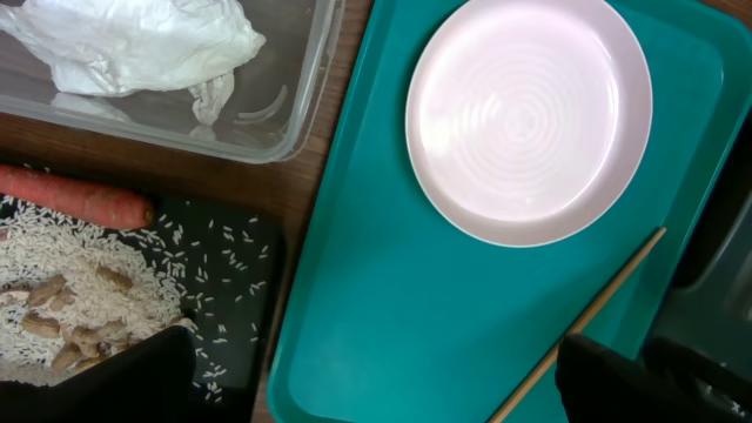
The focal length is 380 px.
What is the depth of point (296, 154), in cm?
27.7
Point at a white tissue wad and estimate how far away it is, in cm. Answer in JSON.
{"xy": [119, 47], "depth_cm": 21.8}
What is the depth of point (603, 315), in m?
0.335
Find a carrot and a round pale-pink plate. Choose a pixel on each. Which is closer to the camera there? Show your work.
Carrot: at (106, 206), depth ≈ 24.4 cm
Round pale-pink plate: at (529, 118), depth ≈ 28.9 cm
Depths: 24.4 < 28.9
Closer to the camera: carrot
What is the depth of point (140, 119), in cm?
24.7
